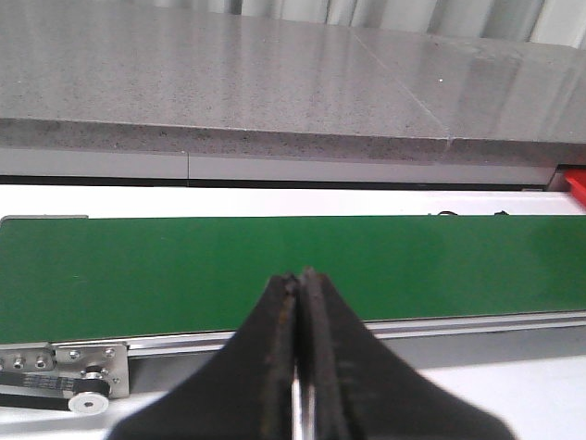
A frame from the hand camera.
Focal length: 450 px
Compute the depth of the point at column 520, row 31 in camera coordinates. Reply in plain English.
The z-distance from the camera to the point at column 520, row 31 is 1.294 meters.

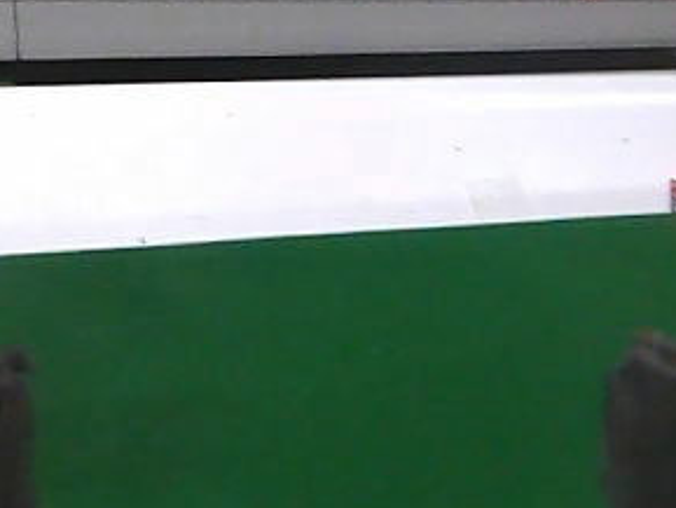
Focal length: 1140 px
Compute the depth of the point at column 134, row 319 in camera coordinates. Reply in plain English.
The z-distance from the camera to the point at column 134, row 319 is 0.396 meters.

